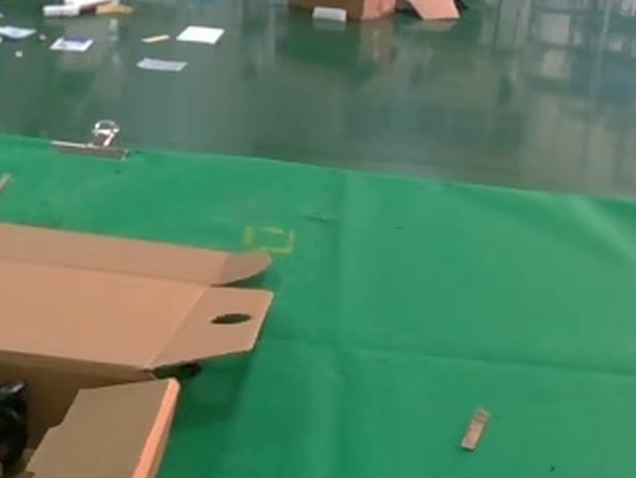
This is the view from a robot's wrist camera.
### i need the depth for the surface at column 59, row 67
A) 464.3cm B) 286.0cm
B

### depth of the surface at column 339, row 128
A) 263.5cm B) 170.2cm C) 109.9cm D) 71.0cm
A

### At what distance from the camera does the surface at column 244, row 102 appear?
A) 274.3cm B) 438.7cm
A

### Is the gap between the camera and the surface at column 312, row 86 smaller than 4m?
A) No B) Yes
B

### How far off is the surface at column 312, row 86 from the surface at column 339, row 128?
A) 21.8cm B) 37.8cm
B

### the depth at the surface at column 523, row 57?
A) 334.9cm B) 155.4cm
A

